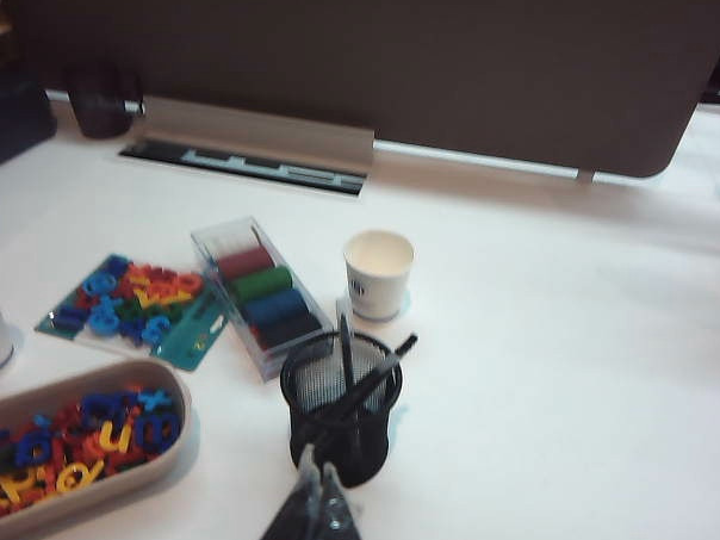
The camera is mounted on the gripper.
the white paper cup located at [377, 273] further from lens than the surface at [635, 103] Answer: No
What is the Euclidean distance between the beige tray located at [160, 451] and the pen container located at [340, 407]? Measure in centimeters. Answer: 14.9 centimeters
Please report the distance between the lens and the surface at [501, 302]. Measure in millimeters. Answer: 611 millimeters
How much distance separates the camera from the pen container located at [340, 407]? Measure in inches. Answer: 16.6 inches
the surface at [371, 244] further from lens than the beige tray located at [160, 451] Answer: Yes
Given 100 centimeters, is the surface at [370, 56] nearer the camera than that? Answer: Yes
